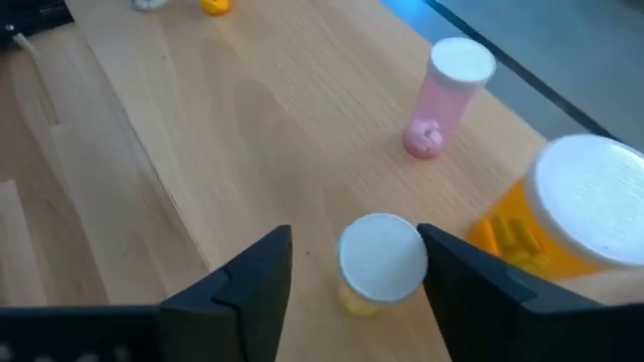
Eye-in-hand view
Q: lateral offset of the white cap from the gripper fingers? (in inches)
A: 1.8 in to the right.
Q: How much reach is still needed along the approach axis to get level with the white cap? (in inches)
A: 1.8 in.
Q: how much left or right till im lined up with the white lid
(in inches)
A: 2.4 in to the right.
